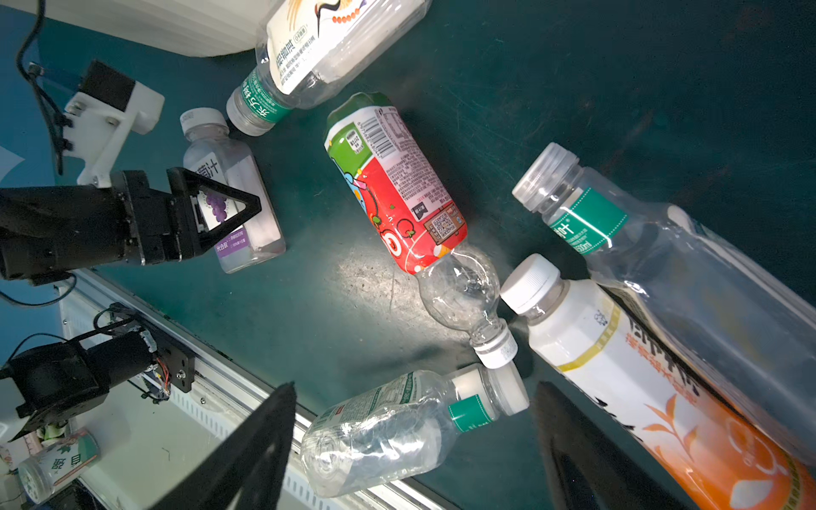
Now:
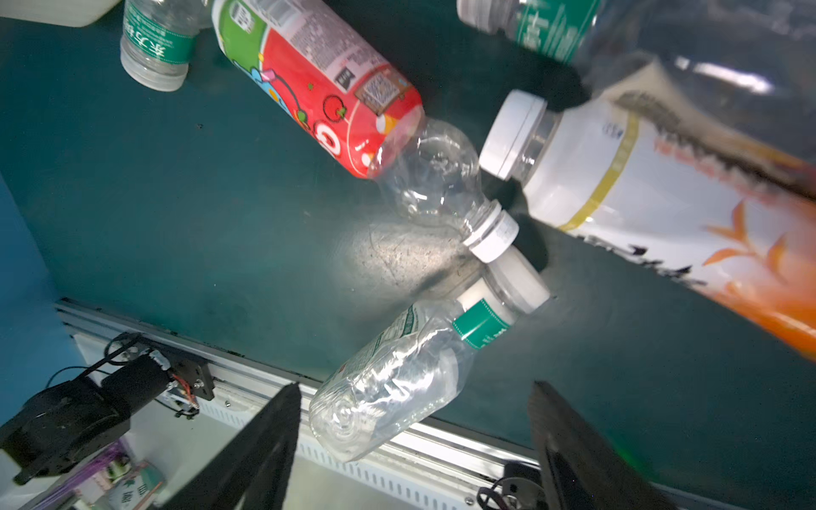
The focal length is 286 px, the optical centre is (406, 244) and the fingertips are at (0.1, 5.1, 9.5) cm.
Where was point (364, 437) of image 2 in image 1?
[340, 477]
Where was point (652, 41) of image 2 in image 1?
[639, 274]
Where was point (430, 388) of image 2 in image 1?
[418, 456]
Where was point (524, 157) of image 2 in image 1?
[537, 307]
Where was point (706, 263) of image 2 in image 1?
[645, 428]
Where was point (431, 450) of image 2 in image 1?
[388, 498]
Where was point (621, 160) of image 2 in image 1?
[602, 342]
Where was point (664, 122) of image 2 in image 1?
[635, 315]
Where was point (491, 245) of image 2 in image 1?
[495, 358]
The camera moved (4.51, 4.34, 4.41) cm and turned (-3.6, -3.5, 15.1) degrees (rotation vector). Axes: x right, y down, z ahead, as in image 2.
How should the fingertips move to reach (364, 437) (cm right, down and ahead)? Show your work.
Match in image 1: (340, 477)
Lens distortion: small, but non-square pixels can throw off triangulation
Estimated depth ≈ 21.4 cm
Right of the camera ≈ -3.1 cm
Down from the camera ≈ 13.5 cm
Offset = (right, down, depth) - fingertips = (-3.1, 13.5, 21.4) - (0.1, 5.1, 9.5) = (-3.2, 8.4, 11.9) cm
Between the fingers? no
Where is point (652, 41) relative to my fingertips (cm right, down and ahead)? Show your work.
Match in image 1: (639, 274)
Lens distortion: small, but non-square pixels can throw off triangulation
Estimated depth ≈ 11.1 cm
Right of the camera ≈ 9.6 cm
Down from the camera ≈ -7.4 cm
Offset = (right, down, depth) - fingertips = (9.6, -7.4, 11.1) - (0.1, 5.1, 9.5) = (9.5, -12.5, 1.6) cm
Between the fingers? no
